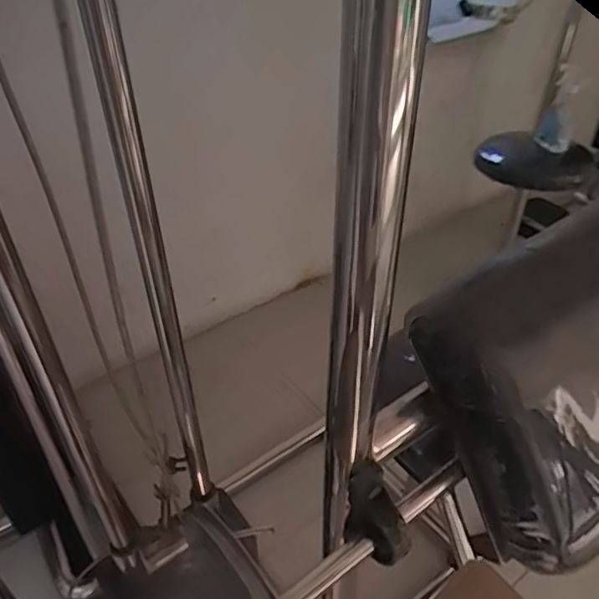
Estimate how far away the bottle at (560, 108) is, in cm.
166.4
